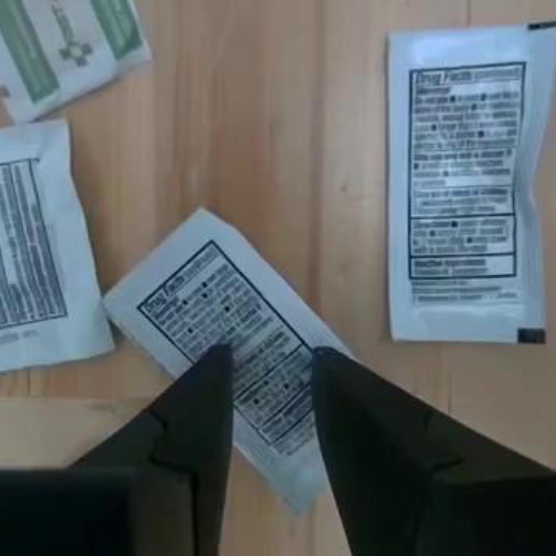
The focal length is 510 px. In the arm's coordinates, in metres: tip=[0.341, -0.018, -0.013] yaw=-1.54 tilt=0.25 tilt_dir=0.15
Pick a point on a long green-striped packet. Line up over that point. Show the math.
Long green-striped packet: pixel (59, 45)
Going straight down, the gripper lands at: (274, 365)
Offset right in the image ~ -0.042 m
Offset up in the image ~ 0.065 m
Image right, in the arm's axes = (cos(yaw), sin(yaw)) = (cos(-1.54), sin(-1.54)) = (0.031, -1.000)
Image up, in the arm's axes = (-sin(yaw), cos(yaw)) = (1.000, 0.031)
Move = offset right * image right + offset up * image up = -0.042 * (0.031, -1.000) + 0.065 * (1.000, 0.031) = (0.064, 0.044) m
New position = tip + move = (0.341, -0.018) + (0.064, 0.044) = (0.405, 0.026) m
Distance to move = sqrt(0.064**2 + 0.044**2) = 0.078 m
Lined up already (within 0.02 m)? 0.078 >= 0.02, so no
